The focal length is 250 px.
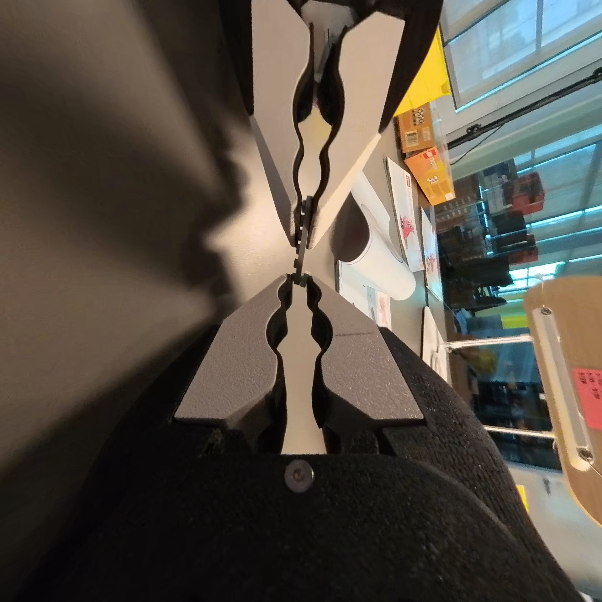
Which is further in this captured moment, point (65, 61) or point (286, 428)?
point (286, 428)

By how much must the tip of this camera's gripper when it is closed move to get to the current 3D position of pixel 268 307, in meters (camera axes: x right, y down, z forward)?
(-0.013, 0.016, -0.047)

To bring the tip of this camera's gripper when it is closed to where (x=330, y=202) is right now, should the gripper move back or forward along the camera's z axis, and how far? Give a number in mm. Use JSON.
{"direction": "back", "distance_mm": 24}

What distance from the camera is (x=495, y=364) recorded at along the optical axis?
431.5cm

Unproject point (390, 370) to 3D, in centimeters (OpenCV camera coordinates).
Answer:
(2.7, 2.1, 7.8)

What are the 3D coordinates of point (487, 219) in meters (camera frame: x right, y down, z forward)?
(2.635, -1.157, 3.564)

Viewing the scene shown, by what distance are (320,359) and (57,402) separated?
88mm

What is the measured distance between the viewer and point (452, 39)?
2346mm

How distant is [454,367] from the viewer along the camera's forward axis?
99.66 inches

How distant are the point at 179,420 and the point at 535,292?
554 millimetres

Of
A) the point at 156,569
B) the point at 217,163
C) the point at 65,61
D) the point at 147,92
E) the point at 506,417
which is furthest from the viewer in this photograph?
the point at 506,417

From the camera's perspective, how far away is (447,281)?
3822 millimetres

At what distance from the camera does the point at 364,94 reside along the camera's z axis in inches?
4.44

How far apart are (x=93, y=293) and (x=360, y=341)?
0.101 meters

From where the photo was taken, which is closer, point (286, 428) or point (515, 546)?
point (515, 546)

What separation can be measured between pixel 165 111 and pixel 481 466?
7.34 inches

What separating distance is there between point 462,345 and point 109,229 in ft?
1.825

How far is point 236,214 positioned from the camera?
15.5 cm

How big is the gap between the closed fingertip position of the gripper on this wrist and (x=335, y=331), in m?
0.067

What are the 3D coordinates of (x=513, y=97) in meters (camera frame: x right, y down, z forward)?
(2.272, -2.171, 2.697)

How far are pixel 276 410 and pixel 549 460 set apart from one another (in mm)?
4484

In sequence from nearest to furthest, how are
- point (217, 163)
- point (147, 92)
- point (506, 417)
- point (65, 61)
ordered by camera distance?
point (65, 61), point (147, 92), point (217, 163), point (506, 417)

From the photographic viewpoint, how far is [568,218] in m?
4.273

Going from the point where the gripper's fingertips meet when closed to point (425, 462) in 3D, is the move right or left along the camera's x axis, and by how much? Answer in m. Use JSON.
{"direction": "right", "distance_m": 0.028}

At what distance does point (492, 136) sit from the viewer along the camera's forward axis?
2.802 metres

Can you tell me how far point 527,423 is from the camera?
359.5 centimetres

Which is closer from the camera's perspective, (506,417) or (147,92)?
(147,92)
